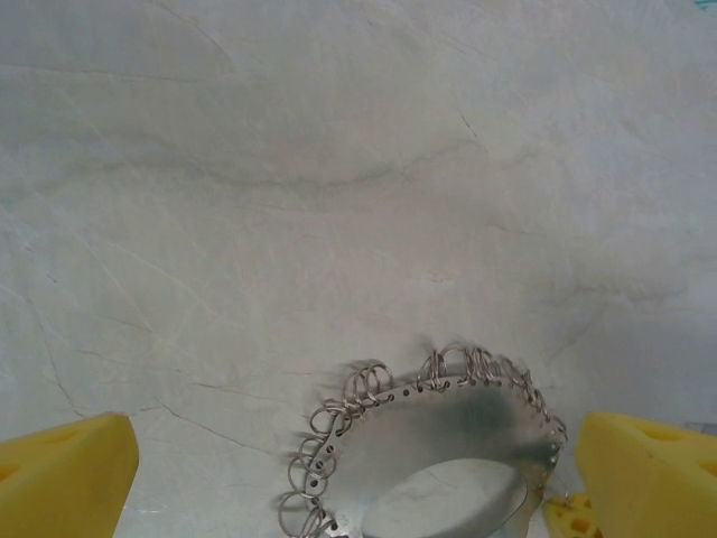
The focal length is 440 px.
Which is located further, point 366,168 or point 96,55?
point 366,168

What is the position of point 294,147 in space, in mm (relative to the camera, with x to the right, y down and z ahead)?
(-33, -70, 250)

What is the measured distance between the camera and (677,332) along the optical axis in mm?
396

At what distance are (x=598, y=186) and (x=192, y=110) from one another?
1.054ft

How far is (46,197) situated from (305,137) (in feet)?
0.433

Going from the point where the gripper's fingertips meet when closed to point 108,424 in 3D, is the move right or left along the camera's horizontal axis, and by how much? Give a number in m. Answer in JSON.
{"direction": "left", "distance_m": 0.049}

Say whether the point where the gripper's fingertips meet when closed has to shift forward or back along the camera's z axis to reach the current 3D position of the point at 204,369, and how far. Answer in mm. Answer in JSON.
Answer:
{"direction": "forward", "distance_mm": 125}

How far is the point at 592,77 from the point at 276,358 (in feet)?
1.167

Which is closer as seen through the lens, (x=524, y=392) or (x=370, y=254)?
(x=370, y=254)

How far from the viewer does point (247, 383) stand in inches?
8.91

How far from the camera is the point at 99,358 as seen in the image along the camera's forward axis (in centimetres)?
19.9

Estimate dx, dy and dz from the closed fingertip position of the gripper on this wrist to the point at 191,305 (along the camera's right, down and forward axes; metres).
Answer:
(-0.081, -0.018, 0.125)

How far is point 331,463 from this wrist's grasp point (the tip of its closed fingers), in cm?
16.6

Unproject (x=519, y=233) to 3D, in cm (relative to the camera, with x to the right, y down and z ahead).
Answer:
(12.2, -2.7, 32.1)

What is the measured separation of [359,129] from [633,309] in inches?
11.14

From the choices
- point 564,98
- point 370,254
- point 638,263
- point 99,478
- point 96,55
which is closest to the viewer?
point 99,478

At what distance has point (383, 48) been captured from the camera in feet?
0.929

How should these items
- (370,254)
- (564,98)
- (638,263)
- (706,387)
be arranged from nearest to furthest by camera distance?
(370,254), (564,98), (638,263), (706,387)

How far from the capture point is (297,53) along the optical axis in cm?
25.6

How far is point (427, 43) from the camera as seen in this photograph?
0.299 metres

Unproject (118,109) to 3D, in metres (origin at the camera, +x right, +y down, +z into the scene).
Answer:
(-0.113, -0.078, 0.211)

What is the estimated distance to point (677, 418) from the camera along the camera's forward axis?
385 millimetres

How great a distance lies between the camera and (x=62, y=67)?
0.203 meters

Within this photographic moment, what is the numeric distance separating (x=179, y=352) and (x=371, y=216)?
5.18 inches

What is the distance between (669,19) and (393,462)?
50.2cm

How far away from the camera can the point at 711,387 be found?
0.413 m
